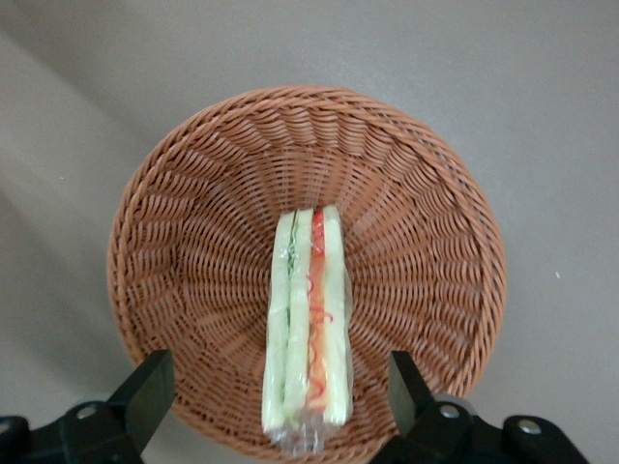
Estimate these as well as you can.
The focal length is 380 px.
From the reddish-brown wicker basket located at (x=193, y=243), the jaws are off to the right as seen in the photo.
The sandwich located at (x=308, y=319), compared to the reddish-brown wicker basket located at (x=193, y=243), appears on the right side in the image.
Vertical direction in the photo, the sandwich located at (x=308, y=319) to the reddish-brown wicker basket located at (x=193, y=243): up.
